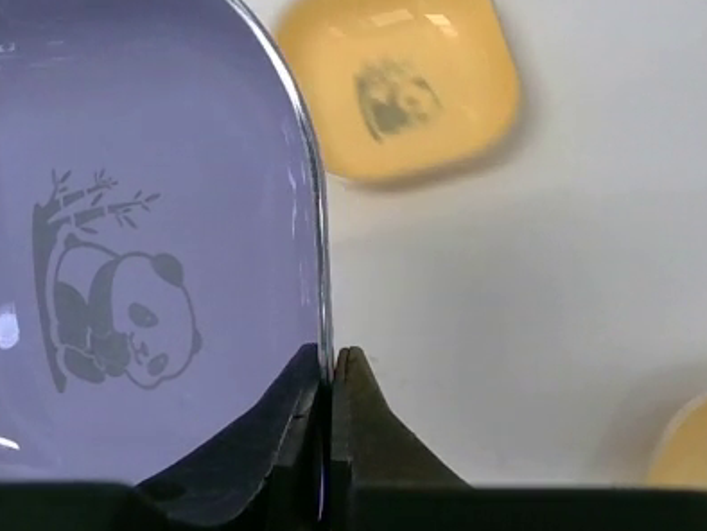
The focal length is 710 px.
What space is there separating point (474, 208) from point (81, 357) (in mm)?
300

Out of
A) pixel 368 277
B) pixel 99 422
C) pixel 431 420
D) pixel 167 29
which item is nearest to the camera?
pixel 167 29

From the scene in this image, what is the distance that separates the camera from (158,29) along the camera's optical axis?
163 millimetres

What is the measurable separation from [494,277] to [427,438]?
10.4cm

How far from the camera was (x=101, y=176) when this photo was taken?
17.7 cm

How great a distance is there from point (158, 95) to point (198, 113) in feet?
0.037

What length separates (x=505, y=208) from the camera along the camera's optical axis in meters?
0.437

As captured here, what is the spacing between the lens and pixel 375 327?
1.384ft

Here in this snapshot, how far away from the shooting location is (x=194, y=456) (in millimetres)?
87

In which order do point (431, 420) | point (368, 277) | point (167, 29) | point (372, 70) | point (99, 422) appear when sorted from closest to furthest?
point (167, 29)
point (99, 422)
point (431, 420)
point (368, 277)
point (372, 70)

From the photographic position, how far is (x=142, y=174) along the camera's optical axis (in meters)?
0.174

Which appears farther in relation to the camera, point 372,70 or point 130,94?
point 372,70

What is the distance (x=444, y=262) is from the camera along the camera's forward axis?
43.0 centimetres

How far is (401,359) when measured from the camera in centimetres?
41.5

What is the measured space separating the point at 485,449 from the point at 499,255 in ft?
0.379

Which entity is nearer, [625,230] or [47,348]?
[47,348]

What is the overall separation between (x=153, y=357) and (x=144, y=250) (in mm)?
27

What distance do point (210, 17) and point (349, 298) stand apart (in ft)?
0.931

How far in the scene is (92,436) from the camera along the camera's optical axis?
18.4cm

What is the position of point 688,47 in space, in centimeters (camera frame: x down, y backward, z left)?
(-14.3, -45.8, -21.9)

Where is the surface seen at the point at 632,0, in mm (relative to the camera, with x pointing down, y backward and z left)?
(-178, -471, -188)

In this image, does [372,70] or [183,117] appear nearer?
[183,117]

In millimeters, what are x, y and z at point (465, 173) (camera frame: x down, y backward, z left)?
(-58, -445, -71)
